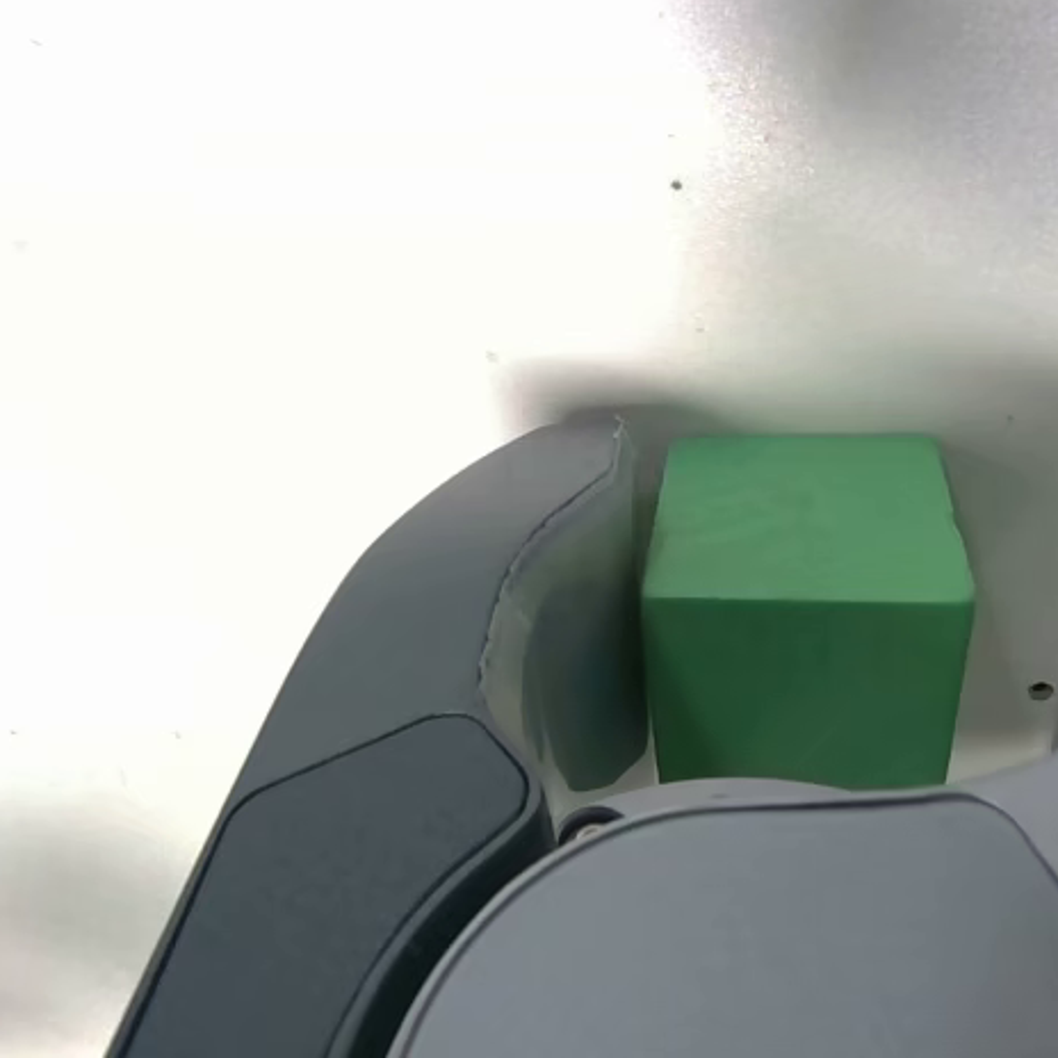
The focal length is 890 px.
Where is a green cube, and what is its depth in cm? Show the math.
Pixel: (808, 600)
Opposite edges: (644, 612), (972, 612)
Span in the image = 972 - 644 = 328 px
Physical span ~ 3.7 cm
Depth = focal length * physical span / span in the image = 890 * 3.7 / 328 = 10.0 cm
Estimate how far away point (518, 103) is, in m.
0.116
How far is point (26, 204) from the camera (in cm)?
13.5
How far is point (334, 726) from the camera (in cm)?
7.6
